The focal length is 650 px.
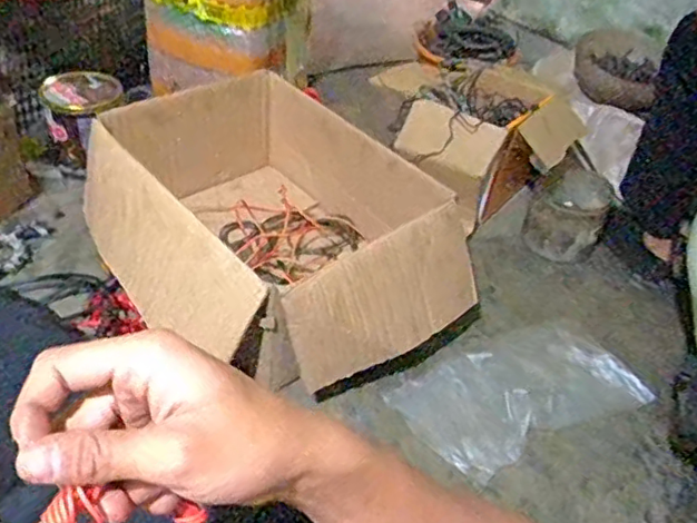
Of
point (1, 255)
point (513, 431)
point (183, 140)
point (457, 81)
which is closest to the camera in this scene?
point (513, 431)

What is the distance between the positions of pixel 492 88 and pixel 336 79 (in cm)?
46.9

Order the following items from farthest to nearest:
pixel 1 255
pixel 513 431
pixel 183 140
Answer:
1. pixel 183 140
2. pixel 1 255
3. pixel 513 431

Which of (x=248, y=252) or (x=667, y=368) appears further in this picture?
(x=248, y=252)

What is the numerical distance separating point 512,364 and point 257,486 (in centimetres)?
78.4

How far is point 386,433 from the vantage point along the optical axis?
91.0 cm

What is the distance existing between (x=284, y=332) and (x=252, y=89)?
56.4cm

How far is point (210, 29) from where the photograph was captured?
1284mm

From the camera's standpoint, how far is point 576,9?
1.935 m

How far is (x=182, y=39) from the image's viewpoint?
52.63 inches

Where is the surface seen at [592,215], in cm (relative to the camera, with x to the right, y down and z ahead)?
(43.3, -8.2, 115.8)

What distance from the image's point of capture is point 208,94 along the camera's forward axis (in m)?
1.197

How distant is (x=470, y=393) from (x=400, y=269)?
0.216 meters

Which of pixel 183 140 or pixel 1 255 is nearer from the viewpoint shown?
pixel 1 255

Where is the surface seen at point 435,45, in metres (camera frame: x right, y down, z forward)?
(0.208, -0.515, 1.554)

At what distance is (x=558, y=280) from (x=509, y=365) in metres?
0.218

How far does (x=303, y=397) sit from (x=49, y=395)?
0.675 metres

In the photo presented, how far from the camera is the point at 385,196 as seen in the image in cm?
111.0

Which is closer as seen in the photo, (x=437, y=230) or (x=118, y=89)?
(x=437, y=230)

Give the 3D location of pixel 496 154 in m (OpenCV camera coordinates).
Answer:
(0.262, -0.191, 1.159)

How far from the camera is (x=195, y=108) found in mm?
1197

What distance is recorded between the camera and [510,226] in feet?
4.014

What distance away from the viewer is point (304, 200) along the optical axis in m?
1.283
